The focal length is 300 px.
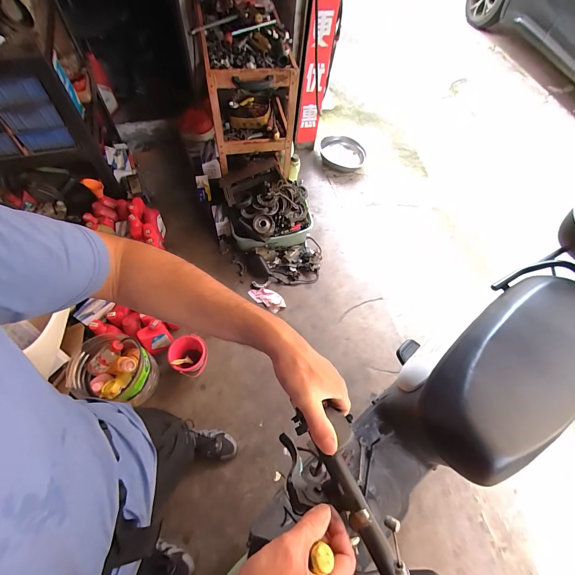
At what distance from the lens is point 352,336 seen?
1532 millimetres

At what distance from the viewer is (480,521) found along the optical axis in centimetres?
124.4

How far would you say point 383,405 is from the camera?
1.039 meters

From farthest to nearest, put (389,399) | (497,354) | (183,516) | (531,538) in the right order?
(531,538) → (183,516) → (389,399) → (497,354)

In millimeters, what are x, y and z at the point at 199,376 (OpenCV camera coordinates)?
(-414, 417, 1414)

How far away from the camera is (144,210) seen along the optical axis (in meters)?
1.543

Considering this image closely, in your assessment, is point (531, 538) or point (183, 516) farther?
point (531, 538)

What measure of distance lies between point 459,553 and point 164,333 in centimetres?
147.6

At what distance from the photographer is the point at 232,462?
1.261 m

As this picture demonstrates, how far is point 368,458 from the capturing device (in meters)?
1.004

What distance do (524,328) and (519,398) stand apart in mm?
209

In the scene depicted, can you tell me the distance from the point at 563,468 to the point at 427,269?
4.042 feet

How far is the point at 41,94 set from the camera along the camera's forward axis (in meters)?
1.142

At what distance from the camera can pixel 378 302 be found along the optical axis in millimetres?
1677

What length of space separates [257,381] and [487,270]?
5.979ft

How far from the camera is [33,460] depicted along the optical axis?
22.2cm

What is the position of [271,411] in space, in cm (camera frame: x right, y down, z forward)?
(-7.3, 56.1, 135.9)

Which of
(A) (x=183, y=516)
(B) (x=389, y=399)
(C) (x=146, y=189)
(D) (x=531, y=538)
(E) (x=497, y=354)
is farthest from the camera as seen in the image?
(C) (x=146, y=189)

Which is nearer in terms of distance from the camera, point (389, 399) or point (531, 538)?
point (389, 399)

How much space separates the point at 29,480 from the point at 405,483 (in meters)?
1.091

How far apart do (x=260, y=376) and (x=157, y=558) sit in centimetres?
73.3

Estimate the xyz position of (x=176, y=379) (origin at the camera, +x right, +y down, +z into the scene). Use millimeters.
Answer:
(-511, 425, 1394)

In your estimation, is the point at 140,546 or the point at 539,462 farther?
the point at 539,462
